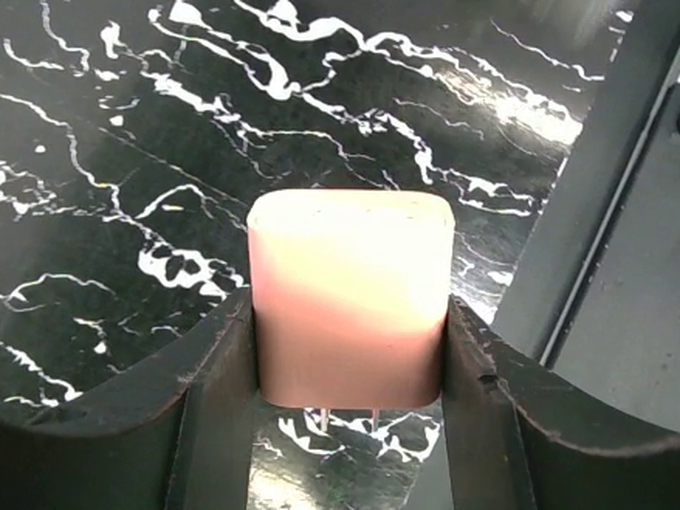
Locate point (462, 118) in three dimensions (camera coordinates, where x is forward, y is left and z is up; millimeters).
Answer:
(368, -76, 84)

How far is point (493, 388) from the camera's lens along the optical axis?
0.088 metres

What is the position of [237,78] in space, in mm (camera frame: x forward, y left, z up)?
(371, 63, 109)

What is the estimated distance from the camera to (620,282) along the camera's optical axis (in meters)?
0.355

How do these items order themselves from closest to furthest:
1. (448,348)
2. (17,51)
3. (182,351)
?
1. (182,351)
2. (448,348)
3. (17,51)

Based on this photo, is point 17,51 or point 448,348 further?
point 17,51

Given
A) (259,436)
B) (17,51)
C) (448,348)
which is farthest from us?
(17,51)

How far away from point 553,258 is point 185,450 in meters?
0.326

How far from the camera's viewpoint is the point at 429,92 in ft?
1.214

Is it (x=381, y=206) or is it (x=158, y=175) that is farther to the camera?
(x=158, y=175)

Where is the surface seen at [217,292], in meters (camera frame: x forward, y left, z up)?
(0.357, 0.071, -0.022)

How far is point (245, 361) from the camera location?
4.33 inches

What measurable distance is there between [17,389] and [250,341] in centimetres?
29.8

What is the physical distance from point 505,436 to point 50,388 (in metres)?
0.335

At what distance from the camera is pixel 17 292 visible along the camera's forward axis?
14.09 inches

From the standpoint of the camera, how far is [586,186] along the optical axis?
368 millimetres

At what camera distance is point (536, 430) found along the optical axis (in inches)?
2.70

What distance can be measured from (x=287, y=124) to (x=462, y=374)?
284mm

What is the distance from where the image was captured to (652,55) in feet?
1.244

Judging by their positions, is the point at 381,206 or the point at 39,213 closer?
the point at 381,206

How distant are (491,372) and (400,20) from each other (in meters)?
0.327

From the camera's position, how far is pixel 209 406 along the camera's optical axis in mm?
88

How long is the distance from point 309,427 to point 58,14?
11.65 inches
